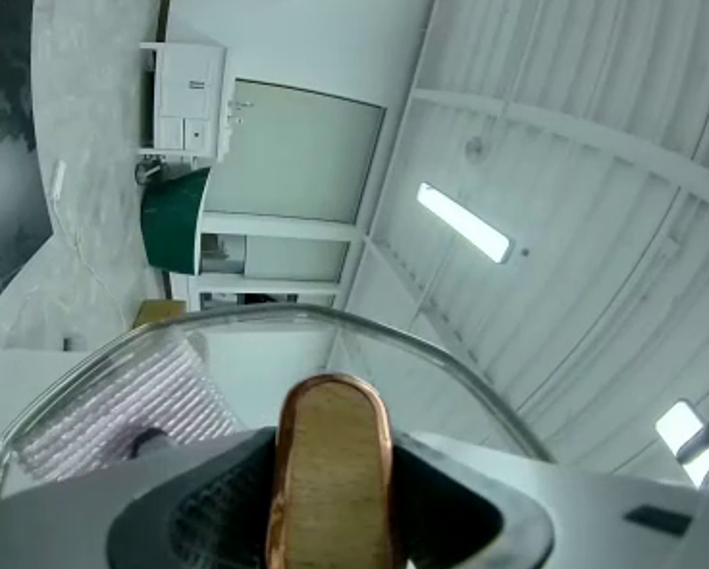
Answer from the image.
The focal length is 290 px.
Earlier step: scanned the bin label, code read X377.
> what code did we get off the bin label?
The bin label code was X377.
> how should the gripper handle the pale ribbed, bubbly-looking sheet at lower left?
Hold it gently by an edge so it doesn't get crushed or torn.
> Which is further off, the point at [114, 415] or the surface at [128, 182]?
The surface at [128, 182].
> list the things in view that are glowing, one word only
Lights
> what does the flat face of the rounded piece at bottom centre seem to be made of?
It looks like wood.
